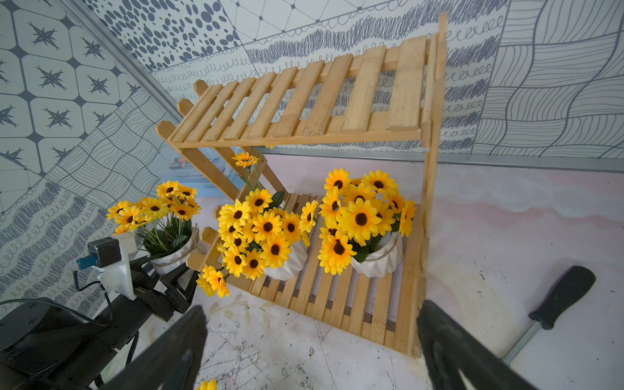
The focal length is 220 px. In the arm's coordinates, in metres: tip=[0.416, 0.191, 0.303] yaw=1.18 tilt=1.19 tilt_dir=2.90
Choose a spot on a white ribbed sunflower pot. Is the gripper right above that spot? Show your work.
White ribbed sunflower pot: at (289, 270)
Spot straight below the gripper: (380, 366)
Gap right in the picture ≈ -0.118 m
Gap up in the picture ≈ 0.119 m
Picture right, in the arm's axes = (cos(yaw), sin(yaw)) = (cos(1.18), sin(1.18)) = (0.381, 0.925)
Picture up, in the arm's axes = (-sin(yaw), cos(yaw)) = (-0.925, 0.381)
Move = gap right × picture right + gap up × picture up = -0.118 × (0.381, 0.925) + 0.119 × (-0.925, 0.381) = (-0.155, -0.064) m
Goal = tip + move = (0.416, 0.191) + (-0.155, -0.064) = (0.261, 0.127) m
Distance to move = √((-0.155)² + (-0.064)²) = 0.168 m
Lined up (within 0.02 m)? 0.168 ≥ 0.02, so no
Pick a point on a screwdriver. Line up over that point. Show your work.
Screwdriver: at (553, 304)
Spot straight below the gripper: (380, 366)
Gap right in the picture ≈ 0.213 m
Gap up in the picture ≈ 0.051 m
Picture right, in the arm's axes = (cos(yaw), sin(yaw)) = (cos(1.18), sin(1.18)) = (0.381, 0.925)
Picture up, in the arm's axes = (-sin(yaw), cos(yaw)) = (-0.925, 0.381)
Move = gap right × picture right + gap up × picture up = 0.213 × (0.381, 0.925) + 0.051 × (-0.925, 0.381) = (0.034, 0.216) m
Goal = tip + move = (0.416, 0.191) + (0.034, 0.216) = (0.450, 0.407) m
Distance to move = √(0.034² + 0.216²) = 0.219 m
Lined up already (within 0.02 m)? 0.219 ≥ 0.02, so no
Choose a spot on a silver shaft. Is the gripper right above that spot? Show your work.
Silver shaft: at (536, 327)
Spot straight below the gripper: (380, 366)
Gap right in the picture ≈ 0.188 m
Gap up in the picture ≈ 0.032 m
Picture right, in the arm's axes = (cos(yaw), sin(yaw)) = (cos(1.18), sin(1.18)) = (0.381, 0.925)
Picture up, in the arm's axes = (-sin(yaw), cos(yaw)) = (-0.925, 0.381)
Move = gap right × picture right + gap up × picture up = 0.188 × (0.381, 0.925) + 0.032 × (-0.925, 0.381) = (0.042, 0.186) m
Goal = tip + move = (0.416, 0.191) + (0.042, 0.186) = (0.458, 0.377) m
Distance to move = √(0.042² + 0.186²) = 0.191 m
Lined up (within 0.02 m)? 0.191 ≥ 0.02, so no
